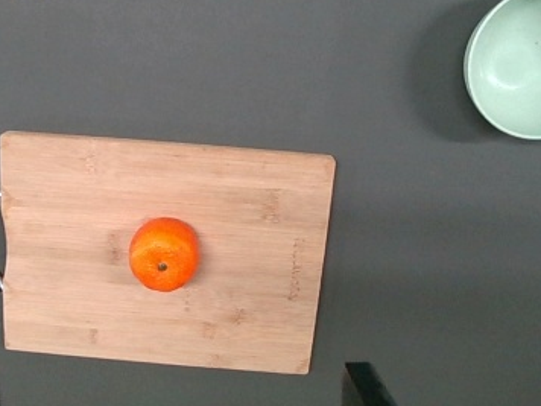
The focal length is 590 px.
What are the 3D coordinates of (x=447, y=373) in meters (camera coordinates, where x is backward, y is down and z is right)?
(-0.665, 0.184, 0.189)

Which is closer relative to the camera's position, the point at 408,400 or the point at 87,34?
the point at 87,34

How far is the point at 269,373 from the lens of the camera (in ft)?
2.135

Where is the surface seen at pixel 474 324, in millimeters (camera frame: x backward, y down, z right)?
(-652, 128, 214)

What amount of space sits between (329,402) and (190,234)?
0.256 m

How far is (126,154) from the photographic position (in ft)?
1.859

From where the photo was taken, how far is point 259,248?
59.9cm

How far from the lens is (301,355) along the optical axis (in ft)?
2.094

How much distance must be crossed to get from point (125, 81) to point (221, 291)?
0.764 feet

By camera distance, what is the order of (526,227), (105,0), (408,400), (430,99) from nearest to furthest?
(105,0) < (430,99) < (526,227) < (408,400)

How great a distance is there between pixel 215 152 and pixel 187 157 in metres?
0.027

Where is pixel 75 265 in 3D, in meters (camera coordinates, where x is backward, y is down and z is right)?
(-0.594, 0.064, -0.202)

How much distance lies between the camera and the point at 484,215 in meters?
0.619

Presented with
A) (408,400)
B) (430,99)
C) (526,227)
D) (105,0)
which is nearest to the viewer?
(105,0)

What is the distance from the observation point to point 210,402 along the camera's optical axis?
2.158 feet

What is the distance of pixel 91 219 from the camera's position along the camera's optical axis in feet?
1.908

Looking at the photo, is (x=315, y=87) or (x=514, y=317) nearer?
(x=315, y=87)

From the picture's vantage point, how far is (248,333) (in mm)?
627

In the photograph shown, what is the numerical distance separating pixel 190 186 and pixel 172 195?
2.1 centimetres

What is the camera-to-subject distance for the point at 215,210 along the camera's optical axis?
0.586m

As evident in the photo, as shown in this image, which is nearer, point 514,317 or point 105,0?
point 105,0

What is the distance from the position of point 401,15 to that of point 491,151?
0.528 feet

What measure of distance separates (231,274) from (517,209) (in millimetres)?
295
